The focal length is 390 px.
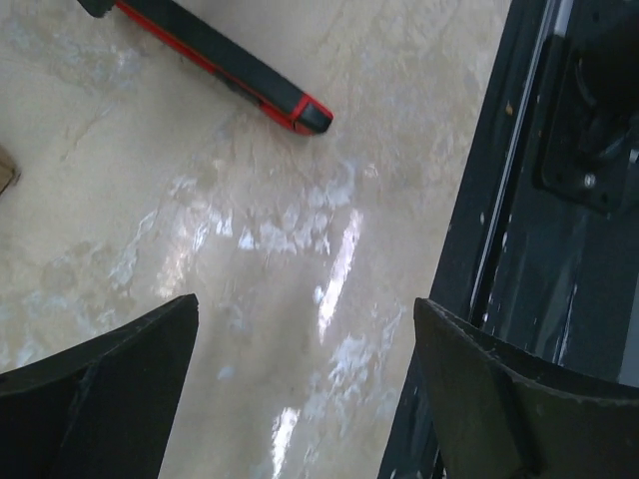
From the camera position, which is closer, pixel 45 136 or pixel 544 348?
pixel 45 136

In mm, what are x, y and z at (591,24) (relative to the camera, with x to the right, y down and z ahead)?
(210, -172, 304)

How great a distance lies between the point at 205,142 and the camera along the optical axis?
0.237m

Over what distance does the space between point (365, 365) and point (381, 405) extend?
2.7cm

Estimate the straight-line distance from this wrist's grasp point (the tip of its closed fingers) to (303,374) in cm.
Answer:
10.2

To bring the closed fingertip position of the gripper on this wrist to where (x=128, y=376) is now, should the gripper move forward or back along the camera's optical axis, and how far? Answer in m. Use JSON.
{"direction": "back", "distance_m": 0.053}

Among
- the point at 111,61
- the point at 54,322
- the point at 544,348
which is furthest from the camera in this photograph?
the point at 544,348

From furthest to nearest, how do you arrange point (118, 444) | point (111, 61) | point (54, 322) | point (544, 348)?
point (544, 348) > point (111, 61) > point (54, 322) > point (118, 444)

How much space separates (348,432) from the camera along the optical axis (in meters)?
0.235

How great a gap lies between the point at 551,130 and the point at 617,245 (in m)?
0.100

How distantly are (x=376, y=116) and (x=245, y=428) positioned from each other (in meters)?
0.214

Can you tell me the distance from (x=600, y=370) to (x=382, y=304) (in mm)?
166

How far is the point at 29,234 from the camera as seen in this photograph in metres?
0.210

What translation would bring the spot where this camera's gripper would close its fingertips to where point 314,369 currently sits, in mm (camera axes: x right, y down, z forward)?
(1, 52, 87)

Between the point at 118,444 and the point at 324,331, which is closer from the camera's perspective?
the point at 118,444

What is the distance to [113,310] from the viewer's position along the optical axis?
21.5 cm

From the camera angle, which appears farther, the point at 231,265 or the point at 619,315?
the point at 619,315

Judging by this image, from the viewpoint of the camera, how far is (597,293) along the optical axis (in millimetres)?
279

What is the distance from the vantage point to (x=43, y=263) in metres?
0.210

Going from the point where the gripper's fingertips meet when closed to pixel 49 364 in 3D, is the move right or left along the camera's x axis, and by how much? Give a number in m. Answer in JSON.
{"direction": "left", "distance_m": 0.052}

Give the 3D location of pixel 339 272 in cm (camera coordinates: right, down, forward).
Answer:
(0.9, 1.9, 24.6)

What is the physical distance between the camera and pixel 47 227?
21.2cm

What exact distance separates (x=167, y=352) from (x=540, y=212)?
0.872ft

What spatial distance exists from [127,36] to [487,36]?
25.4 centimetres

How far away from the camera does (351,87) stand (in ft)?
0.866

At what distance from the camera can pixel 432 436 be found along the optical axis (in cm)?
24.7

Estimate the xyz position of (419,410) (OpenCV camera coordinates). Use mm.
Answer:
(60, 107, 247)
